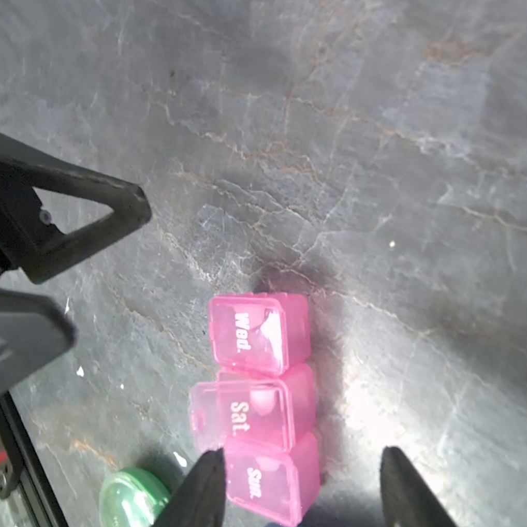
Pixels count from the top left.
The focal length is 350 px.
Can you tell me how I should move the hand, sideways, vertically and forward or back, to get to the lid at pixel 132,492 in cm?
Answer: 10.3 left; 11.9 down; 6.8 forward
